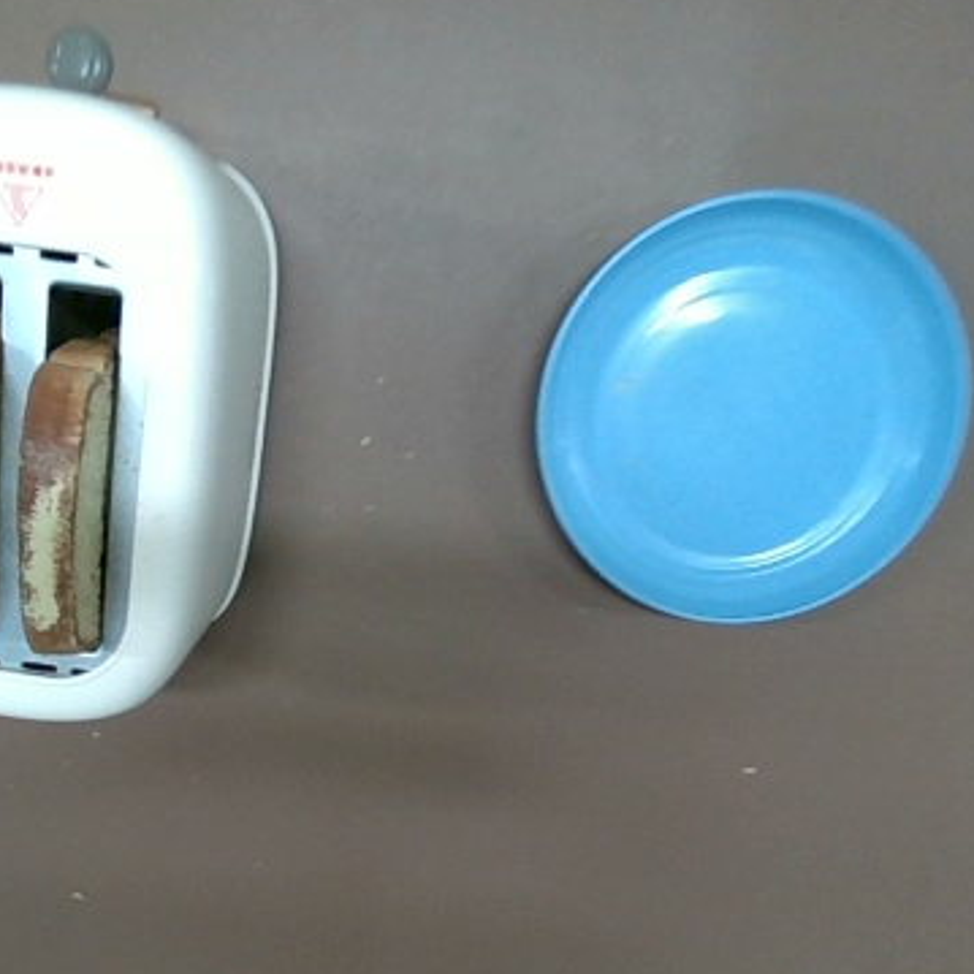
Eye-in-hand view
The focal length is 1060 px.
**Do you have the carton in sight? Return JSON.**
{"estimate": false}

**From where this photo was taken, how far away is the white toaster? Use centimetres. Return JSON.**
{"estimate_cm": 35.3}

**Could you tell me whether the blue plate seen at (755, 400) would fit into a gap 40 cm wide? Return JSON.**
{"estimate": true}

